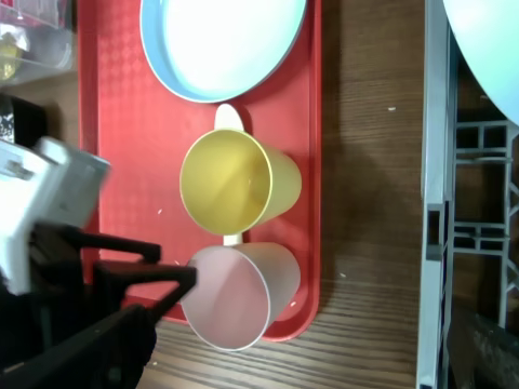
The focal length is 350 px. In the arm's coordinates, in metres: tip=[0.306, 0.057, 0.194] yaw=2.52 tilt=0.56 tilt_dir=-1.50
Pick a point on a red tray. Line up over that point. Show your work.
Red tray: pixel (143, 125)
Spot straight below the gripper: (390, 235)
Gap right in the picture ≈ -0.268 m
Gap up in the picture ≈ 0.106 m
Picture right, in the arm's axes = (cos(yaw), sin(yaw)) = (cos(2.52), sin(2.52)) = (-0.813, 0.582)
Picture up, in the arm's axes = (-sin(yaw), cos(yaw)) = (-0.582, -0.813)
Move = gap right * picture right + gap up * picture up = -0.268 * (-0.813, 0.582) + 0.106 * (-0.582, -0.813) = (0.156, -0.242) m
Goal = tip + move = (0.306, 0.057) + (0.156, -0.242) = (0.462, -0.185) m
Distance to move = sqrt(0.156^2 + (-0.242)^2) = 0.288 m
Lined up already (within 0.02 m)? 0.288 >= 0.02, so no
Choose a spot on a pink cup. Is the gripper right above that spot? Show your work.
Pink cup: pixel (239, 297)
Spot straight below the gripper: (390, 235)
Gap right in the picture ≈ -0.117 m
Gap up in the picture ≈ -0.053 m
Picture right, in the arm's axes = (cos(yaw), sin(yaw)) = (cos(2.52), sin(2.52)) = (-0.813, 0.582)
Picture up, in the arm's axes = (-sin(yaw), cos(yaw)) = (-0.582, -0.813)
Move = gap right * picture right + gap up * picture up = -0.117 * (-0.813, 0.582) + (-0.053) * (-0.582, -0.813) = (0.126, -0.025) m
Goal = tip + move = (0.306, 0.057) + (0.126, -0.025) = (0.432, 0.032) m
Distance to move = sqrt(0.126^2 + (-0.025)^2) = 0.128 m
Lined up (within 0.02 m)? 0.128 >= 0.02, so no
